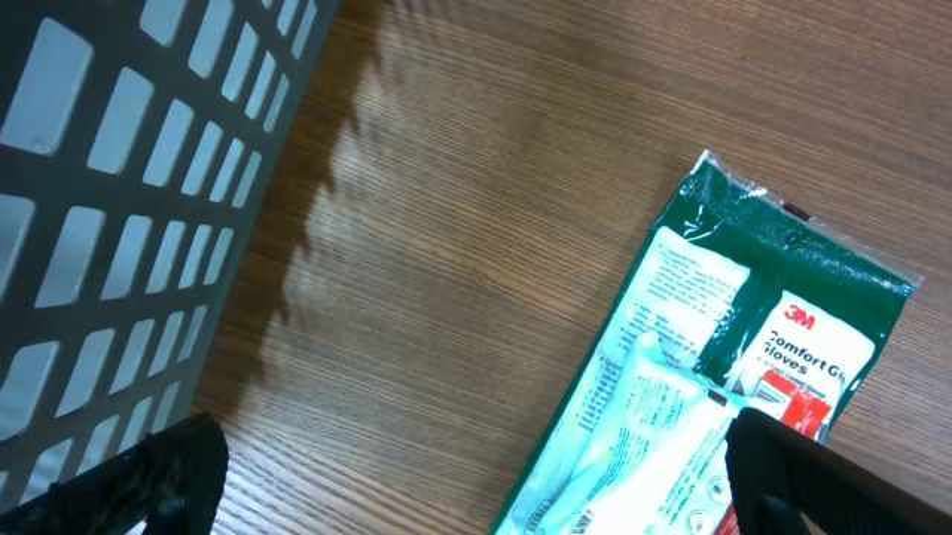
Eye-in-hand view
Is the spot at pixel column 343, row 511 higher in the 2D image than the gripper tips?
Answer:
no
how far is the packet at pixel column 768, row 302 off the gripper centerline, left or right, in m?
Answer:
0.153 m to the right
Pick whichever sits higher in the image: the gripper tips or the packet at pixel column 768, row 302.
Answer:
the packet at pixel column 768, row 302
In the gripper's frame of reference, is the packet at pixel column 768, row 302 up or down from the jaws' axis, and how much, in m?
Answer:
0.055 m down
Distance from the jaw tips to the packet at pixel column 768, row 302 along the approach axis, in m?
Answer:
0.148 m
